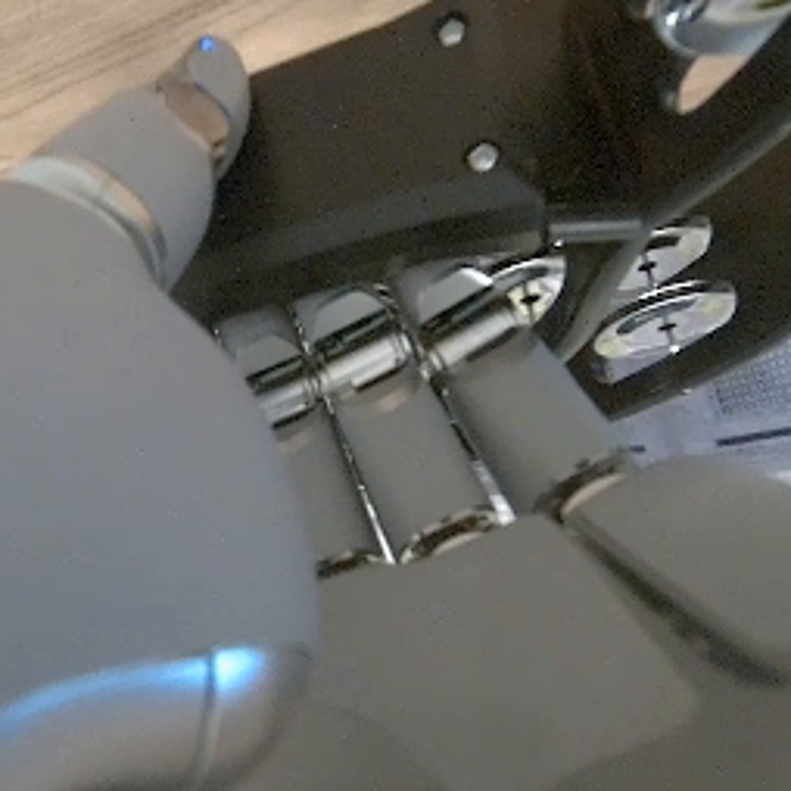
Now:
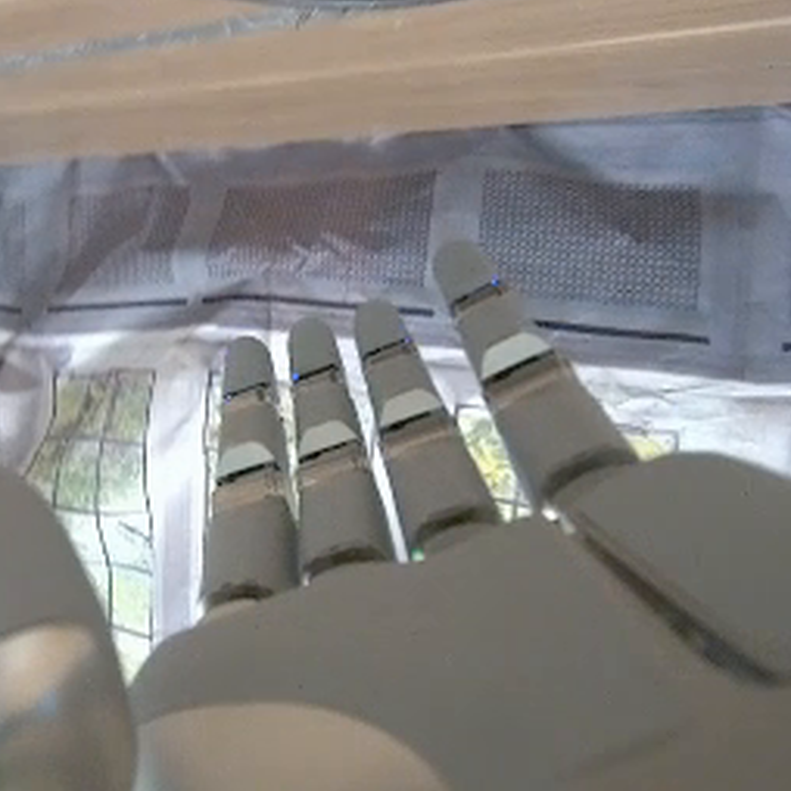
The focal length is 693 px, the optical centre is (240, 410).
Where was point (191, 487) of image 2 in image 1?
hidden
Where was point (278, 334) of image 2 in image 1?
hidden
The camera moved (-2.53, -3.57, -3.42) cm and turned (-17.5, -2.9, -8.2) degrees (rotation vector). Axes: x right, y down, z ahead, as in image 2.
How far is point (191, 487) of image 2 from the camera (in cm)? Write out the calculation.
Same point in image 1: hidden, so can't triangulate
Estimated depth ≈ 68.2 cm
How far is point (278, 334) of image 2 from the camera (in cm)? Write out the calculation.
Same point in image 1: hidden, so can't triangulate
Estimated depth ≈ 63.8 cm
